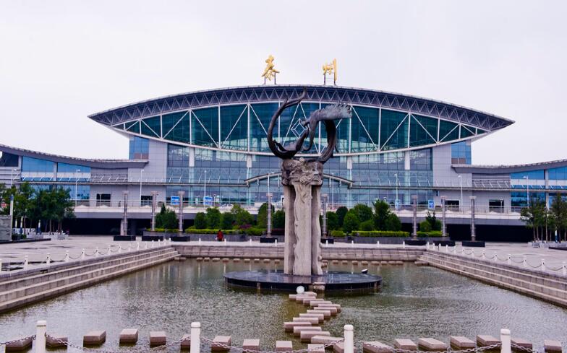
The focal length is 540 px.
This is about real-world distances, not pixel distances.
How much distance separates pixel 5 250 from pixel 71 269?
15.3m

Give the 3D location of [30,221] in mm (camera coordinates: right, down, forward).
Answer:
(-32086, 5784, 68438)

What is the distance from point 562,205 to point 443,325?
5093 centimetres

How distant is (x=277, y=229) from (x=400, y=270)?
2401 cm

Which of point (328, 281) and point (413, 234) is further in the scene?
point (413, 234)

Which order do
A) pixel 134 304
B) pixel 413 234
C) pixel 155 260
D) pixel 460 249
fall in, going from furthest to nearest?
pixel 413 234 → pixel 460 249 → pixel 155 260 → pixel 134 304

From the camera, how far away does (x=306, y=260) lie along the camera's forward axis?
25.1m

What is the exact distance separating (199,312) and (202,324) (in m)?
1.91

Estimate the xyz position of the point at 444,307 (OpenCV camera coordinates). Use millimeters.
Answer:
(5769, 4719, 19328)

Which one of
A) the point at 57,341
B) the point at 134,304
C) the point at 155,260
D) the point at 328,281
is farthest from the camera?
the point at 155,260

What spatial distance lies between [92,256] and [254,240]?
87.5ft

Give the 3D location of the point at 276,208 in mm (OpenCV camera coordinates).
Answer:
(-931, 4312, 73062)

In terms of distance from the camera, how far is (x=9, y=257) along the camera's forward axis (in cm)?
2912

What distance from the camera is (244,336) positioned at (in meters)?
14.5

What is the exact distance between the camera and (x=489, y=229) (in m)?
77.2

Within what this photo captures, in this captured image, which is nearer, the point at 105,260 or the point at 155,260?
the point at 105,260

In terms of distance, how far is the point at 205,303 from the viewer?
1962 cm

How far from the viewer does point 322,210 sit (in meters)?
62.0

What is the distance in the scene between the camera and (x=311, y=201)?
994 inches

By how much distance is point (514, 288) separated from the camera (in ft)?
79.4

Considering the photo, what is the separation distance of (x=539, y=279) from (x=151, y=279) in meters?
17.9

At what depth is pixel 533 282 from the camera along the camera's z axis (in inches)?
915

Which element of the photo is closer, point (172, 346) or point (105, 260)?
point (172, 346)
